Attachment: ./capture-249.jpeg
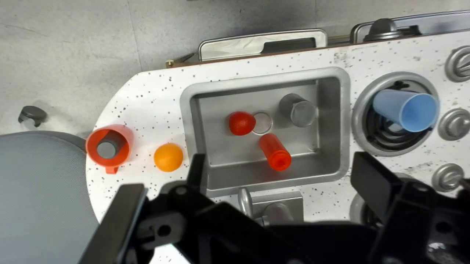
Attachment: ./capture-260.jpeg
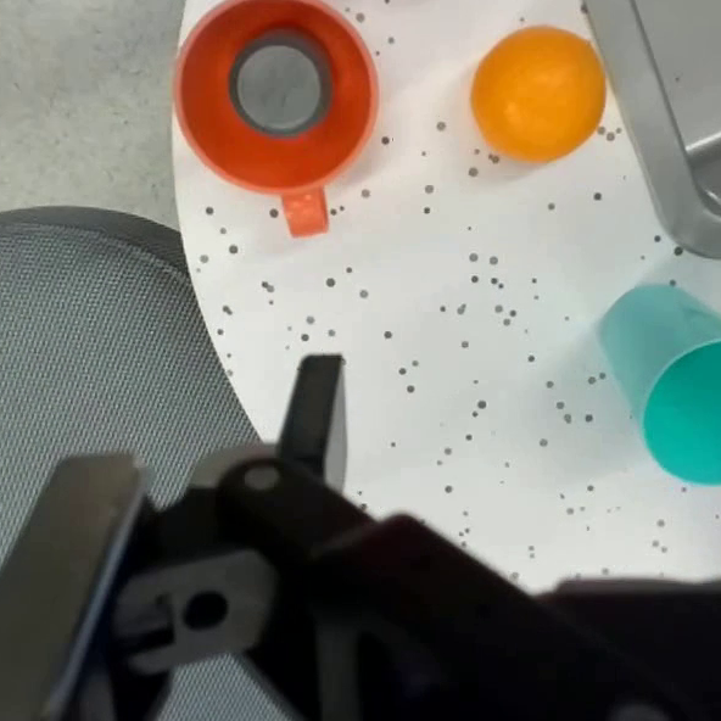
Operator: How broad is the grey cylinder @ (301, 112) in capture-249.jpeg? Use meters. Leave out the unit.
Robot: 0.037
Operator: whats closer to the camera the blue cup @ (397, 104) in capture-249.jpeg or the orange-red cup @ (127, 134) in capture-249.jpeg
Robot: blue cup
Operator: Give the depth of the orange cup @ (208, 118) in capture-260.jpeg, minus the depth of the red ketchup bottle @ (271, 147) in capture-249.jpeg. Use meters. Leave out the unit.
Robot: -0.145
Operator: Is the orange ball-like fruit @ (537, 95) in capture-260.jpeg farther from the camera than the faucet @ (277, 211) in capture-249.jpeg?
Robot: no
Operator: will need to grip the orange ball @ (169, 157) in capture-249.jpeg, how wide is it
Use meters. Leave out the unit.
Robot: 0.042
